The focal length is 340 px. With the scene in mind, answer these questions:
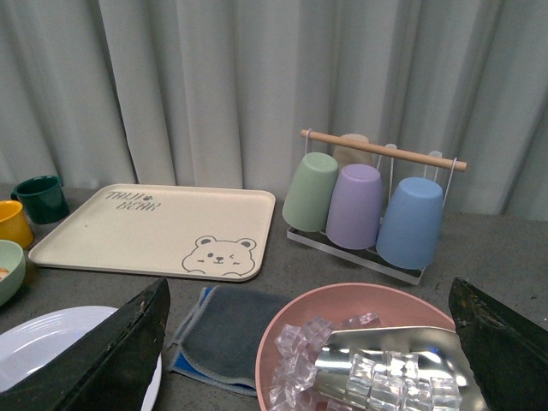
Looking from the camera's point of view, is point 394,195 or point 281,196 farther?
point 281,196

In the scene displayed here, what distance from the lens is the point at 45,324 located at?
16.09 inches

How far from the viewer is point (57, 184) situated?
638 mm

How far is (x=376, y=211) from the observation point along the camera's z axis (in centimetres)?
46.6

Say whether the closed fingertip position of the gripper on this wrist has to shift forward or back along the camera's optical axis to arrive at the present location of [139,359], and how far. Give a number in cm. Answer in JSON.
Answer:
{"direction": "back", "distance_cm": 1.9}

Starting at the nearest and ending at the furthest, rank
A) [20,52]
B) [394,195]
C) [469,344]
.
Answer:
[469,344], [394,195], [20,52]

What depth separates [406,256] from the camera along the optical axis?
0.444 meters

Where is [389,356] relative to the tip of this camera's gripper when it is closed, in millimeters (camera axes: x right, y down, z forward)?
(93, 106, 197)

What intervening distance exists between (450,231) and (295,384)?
46.1 cm

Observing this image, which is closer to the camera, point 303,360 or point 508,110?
point 303,360

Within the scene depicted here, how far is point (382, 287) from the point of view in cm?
35.4

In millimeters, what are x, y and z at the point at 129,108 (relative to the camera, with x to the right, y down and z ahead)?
(-267, -188, 626)

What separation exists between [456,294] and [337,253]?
0.461 m

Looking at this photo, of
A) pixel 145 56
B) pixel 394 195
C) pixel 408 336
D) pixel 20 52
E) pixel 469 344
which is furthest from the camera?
pixel 20 52

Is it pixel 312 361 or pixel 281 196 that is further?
pixel 281 196

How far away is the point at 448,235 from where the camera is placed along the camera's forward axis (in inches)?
24.18

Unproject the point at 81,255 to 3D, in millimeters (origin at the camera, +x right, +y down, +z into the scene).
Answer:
(-317, 75, 557)

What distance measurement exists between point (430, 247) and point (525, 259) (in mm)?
240

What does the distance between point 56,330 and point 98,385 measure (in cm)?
42.7

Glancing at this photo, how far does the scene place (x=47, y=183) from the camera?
26.02 inches

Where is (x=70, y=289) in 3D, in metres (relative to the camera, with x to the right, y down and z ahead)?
(-0.298, 0.117, 0.494)

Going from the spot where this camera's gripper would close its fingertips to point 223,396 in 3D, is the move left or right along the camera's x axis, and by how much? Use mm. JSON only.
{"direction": "left", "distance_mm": 61}

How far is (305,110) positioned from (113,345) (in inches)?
23.06

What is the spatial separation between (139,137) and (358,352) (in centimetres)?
56.3

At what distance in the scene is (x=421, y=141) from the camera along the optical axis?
2.127ft

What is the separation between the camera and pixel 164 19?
577mm

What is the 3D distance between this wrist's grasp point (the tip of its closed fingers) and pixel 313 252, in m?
0.476
